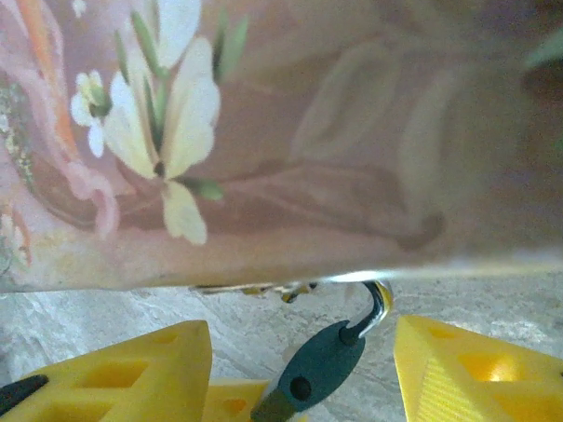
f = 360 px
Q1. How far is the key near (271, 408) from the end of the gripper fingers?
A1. about 2.3cm

